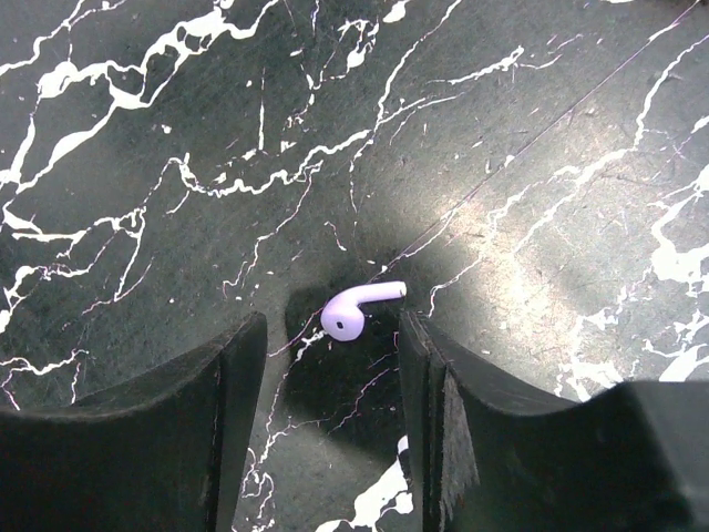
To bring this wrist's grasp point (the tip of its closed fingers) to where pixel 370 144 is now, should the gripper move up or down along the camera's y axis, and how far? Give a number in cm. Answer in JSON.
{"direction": "up", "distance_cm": 6.4}

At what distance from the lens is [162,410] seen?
0.065 meters

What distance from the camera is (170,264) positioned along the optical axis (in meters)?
0.179

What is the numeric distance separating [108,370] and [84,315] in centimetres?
2.6

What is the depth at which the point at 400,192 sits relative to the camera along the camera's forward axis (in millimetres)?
162

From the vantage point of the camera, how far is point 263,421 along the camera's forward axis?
173 mm

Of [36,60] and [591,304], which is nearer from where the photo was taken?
[591,304]

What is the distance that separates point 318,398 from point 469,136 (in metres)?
0.113

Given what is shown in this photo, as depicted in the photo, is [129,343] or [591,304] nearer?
[591,304]

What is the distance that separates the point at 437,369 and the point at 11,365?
20.0 centimetres

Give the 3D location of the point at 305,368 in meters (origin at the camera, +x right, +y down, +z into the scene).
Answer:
(-0.019, 0.038, 0.169)

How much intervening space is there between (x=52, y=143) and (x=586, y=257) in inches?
8.73

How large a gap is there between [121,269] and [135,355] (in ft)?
0.120

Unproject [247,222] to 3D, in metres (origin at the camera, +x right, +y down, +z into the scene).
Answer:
(-0.043, -0.019, 0.173)

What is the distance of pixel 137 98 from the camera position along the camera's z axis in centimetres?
18.0

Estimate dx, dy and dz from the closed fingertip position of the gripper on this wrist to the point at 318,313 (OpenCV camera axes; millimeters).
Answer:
(-6, 0, 19)

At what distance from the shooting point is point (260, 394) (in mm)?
173

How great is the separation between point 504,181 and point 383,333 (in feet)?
0.232

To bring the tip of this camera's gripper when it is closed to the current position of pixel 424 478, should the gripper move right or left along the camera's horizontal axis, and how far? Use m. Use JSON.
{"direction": "right", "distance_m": 0.024}

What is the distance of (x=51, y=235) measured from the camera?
0.189 meters

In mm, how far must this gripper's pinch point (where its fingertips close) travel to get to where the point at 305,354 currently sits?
28

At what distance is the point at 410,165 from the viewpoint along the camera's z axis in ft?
0.530

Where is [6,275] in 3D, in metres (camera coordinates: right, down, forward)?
(-0.156, 0.002, 0.193)

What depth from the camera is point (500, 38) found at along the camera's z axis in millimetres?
156
